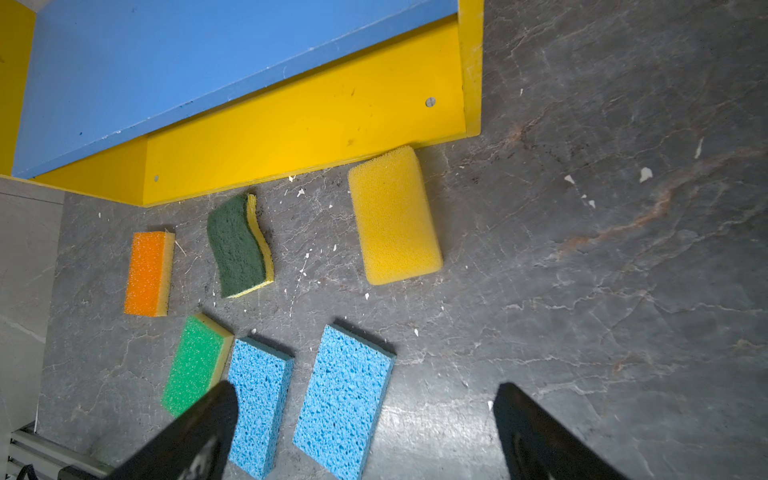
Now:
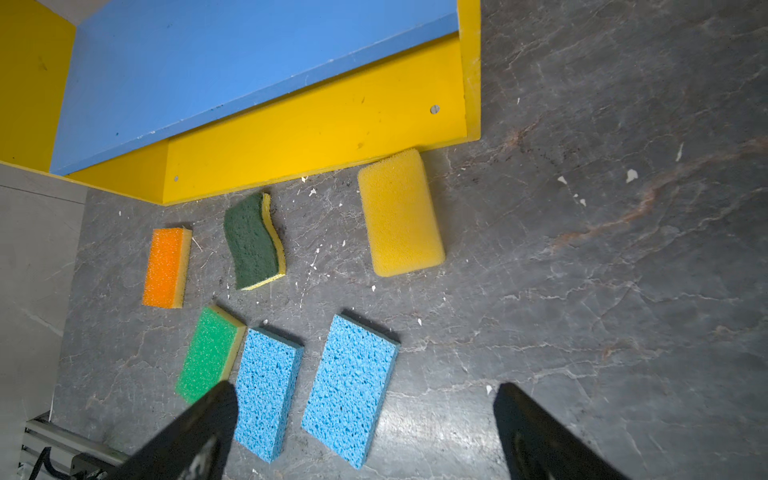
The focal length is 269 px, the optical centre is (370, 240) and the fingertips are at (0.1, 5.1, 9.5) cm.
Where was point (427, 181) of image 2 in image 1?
[423, 180]
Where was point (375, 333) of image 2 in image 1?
[369, 345]
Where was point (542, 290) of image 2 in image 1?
[547, 299]
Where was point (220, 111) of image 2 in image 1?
[191, 108]
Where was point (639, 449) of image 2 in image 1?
[652, 470]
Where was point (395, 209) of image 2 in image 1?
[388, 211]
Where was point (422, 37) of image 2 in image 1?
[416, 21]
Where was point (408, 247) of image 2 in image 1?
[403, 253]
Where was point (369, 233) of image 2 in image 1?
[361, 237]
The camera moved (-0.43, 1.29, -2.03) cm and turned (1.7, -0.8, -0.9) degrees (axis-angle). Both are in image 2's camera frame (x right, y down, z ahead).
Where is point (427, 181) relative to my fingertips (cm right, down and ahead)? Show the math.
Match in image 1: (423, 180)
Lens distortion: small
With the camera's turn undone = (423, 180) rotated by (-1.7, 0.8, 0.9) degrees = (427, 189)
Parallax in y = 189 - 181 = 8 px, too small to triangulate
Depth by eye ≈ 27.1 cm
Right of the camera ≈ 5.8 cm
Down from the camera ≈ -5.6 cm
From the fingertips = (right, down, depth) - fingertips = (5.8, -5.6, 27.1) - (0.1, 5.1, 9.5) = (5.7, -10.7, 17.6) cm
Between the fingers? no
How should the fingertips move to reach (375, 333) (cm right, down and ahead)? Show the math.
Match in image 1: (369, 345)
Lens distortion: small
With the camera's turn undone = (369, 345) rotated by (-1.7, 0.8, 0.9) degrees = (371, 354)
Parallax in y = 354 - 333 = 21 px
Pixels from centre = 354 - 240 = 114 px
Depth = (focal length * move down - pixels from centre * move ahead) / parallax = (269 * 1.29 - 114 * (-2.03)) / 21 = (347.01 - (-231.42)) / 21 = 578.43 / 21 = 27.5 cm
Right of the camera ≈ 0.5 cm
Down from the camera ≈ 8.9 cm
From the fingertips = (right, down, depth) - fingertips = (0.5, 8.9, 27.5) - (0.1, 5.1, 9.5) = (0.4, 3.8, 18.0) cm
Between the fingers? no
